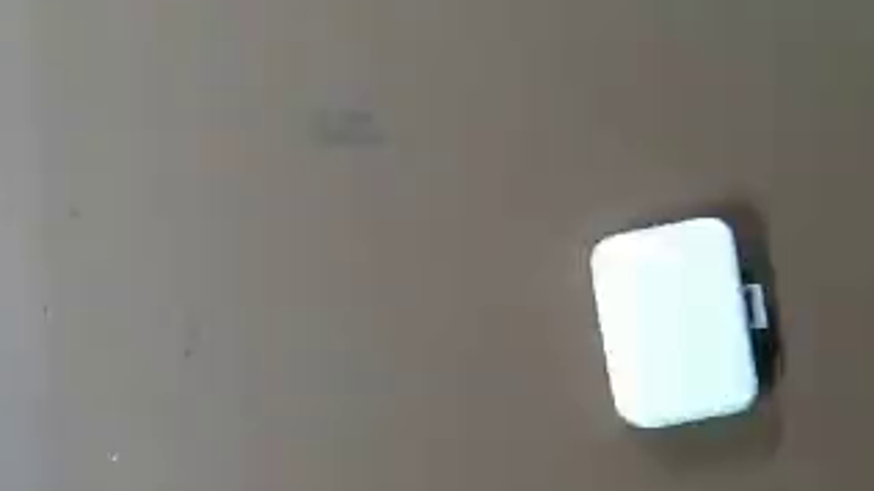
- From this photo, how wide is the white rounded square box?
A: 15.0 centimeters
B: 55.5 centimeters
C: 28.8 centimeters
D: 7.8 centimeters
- D
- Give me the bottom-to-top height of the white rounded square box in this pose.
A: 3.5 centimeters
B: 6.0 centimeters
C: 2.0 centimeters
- A
